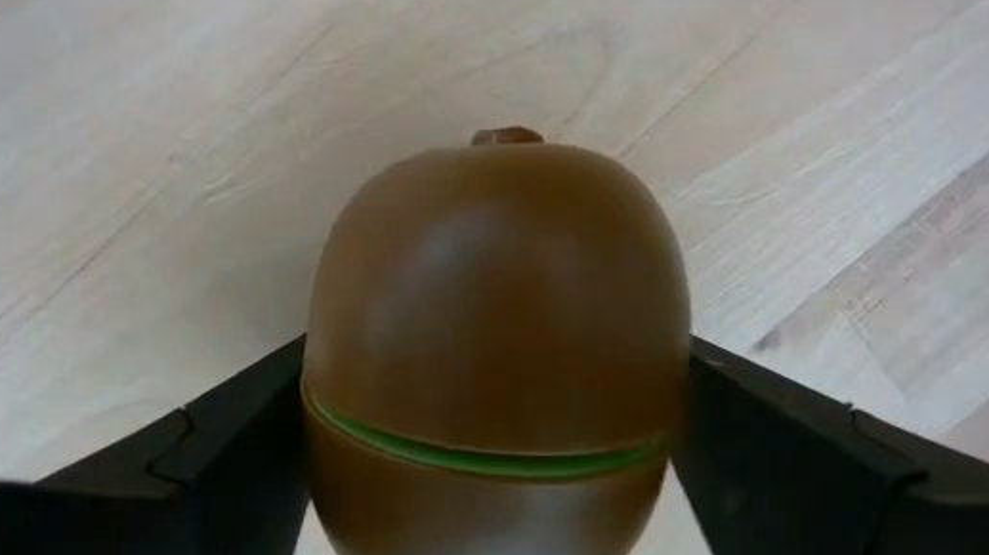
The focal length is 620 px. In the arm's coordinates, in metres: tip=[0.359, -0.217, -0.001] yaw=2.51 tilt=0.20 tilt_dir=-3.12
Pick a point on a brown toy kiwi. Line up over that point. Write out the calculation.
Brown toy kiwi: pixel (497, 355)
Going straight down, the gripper lands at: (477, 357)
Error right in the picture ≈ -0.010 m (measured parallel to the ground, though from here the point appears right of the landing spot)
Error up in the picture ≈ 0.019 m
Picture right, in the arm's axes = (cos(yaw), sin(yaw)) = (cos(2.51), sin(2.51)) = (-0.807, 0.590)
Picture up, in the arm's axes = (-sin(yaw), cos(yaw)) = (-0.590, -0.807)
Move = error right × picture right + error up × picture up = -0.010 × (-0.807, 0.590) + 0.019 × (-0.590, -0.807) = (-0.003, -0.021) m
New position = tip + move = (0.359, -0.217) + (-0.003, -0.021) = (0.356, -0.238) m
Distance to move = √((-0.003)² + (-0.021)²) = 0.021 m
Lined up already (within 0.02 m)? 0.021 ≥ 0.02, so no
